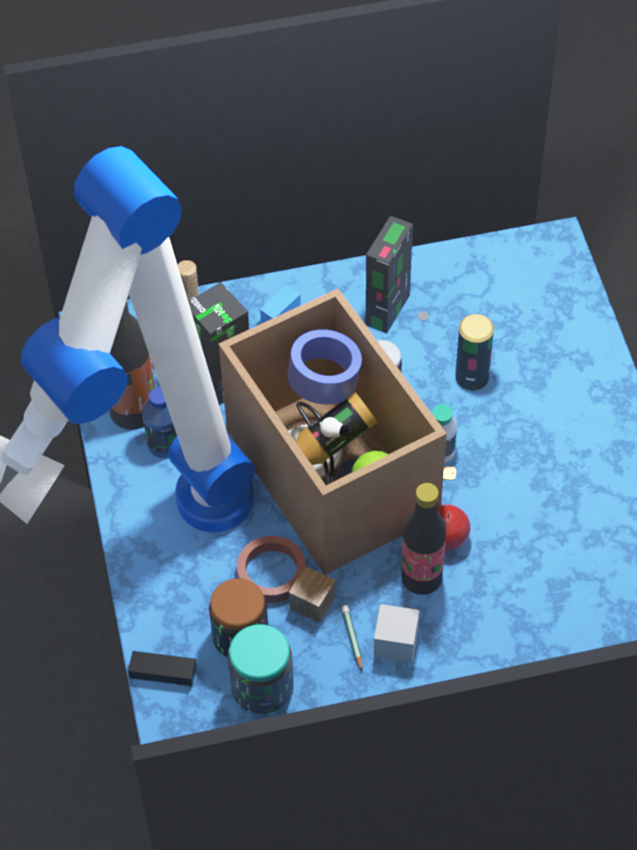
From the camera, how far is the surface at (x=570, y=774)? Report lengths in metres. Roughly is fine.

2.8m

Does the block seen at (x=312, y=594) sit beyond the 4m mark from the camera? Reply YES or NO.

NO

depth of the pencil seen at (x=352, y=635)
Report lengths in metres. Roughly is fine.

2.8m

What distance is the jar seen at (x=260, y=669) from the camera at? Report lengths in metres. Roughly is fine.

2.7m

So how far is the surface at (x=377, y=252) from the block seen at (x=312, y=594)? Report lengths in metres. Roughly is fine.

0.5m

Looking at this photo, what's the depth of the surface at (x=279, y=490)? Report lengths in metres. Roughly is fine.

2.9m

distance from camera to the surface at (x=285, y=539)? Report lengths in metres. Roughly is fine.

2.9m

